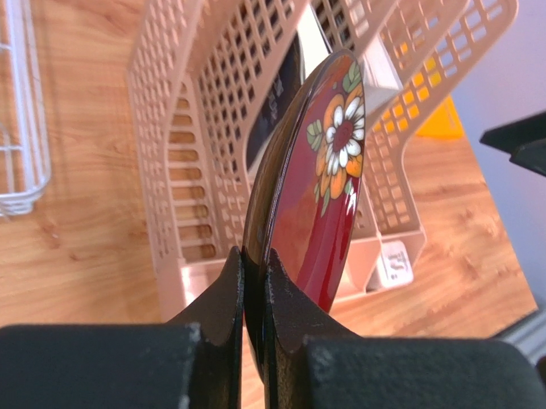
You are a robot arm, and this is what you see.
**Now find how far the surface at (393, 108) is from the surface at (62, 234). I need it in cm.**
Around 43.0 centimeters

**Say which is more distant from the camera: the surface at (452, 280) or the surface at (393, 108).**
The surface at (452, 280)

**Are the camera and the surface at (483, 381) separated by more than 1 centimeter?**
Yes

**the depth at the surface at (207, 221), in cm?**
Around 42.8 centimeters

**Depth of the surface at (63, 261) from the viewer, in cm?**
Around 34.4 centimeters

**Please report the distance between the lens and the surface at (97, 145). I need it in cm.**
Around 39.5 centimeters

**Quick one: depth of the surface at (62, 234), in cm?**
Around 35.0 centimeters

